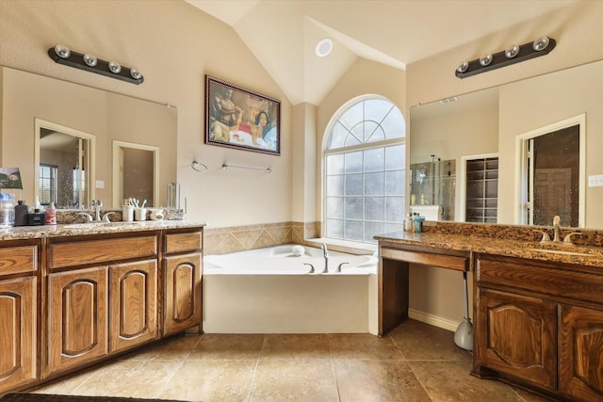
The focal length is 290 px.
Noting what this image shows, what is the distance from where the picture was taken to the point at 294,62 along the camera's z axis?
130 inches

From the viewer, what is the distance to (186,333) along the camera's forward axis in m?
2.37

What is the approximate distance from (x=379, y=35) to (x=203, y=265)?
97.5 inches

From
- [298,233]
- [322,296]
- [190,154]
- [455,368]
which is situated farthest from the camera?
[298,233]

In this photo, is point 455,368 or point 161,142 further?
point 161,142

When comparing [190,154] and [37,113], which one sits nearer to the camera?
[37,113]

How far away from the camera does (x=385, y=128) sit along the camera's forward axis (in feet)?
10.6

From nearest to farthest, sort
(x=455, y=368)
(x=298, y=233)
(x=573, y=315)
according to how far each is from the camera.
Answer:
(x=573, y=315), (x=455, y=368), (x=298, y=233)

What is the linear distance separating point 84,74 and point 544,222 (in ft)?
11.6

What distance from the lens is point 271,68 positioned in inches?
135

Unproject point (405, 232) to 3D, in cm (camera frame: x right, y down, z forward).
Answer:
(91, 27, 256)

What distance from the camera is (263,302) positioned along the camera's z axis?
2408 mm

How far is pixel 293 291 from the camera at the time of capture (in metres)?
2.39

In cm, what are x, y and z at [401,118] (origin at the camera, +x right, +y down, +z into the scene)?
(106, -87, 308)

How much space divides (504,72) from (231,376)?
9.27 ft

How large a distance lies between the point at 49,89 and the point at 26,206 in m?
0.86

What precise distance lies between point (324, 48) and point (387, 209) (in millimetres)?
1888

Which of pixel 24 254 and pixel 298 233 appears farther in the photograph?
pixel 298 233

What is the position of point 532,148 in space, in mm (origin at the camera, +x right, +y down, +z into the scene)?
(1614, -368, 2041)

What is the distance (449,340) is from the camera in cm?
231

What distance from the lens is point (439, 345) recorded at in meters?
2.24

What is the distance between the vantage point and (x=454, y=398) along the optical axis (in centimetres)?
165

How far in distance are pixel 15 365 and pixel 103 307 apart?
0.45 metres
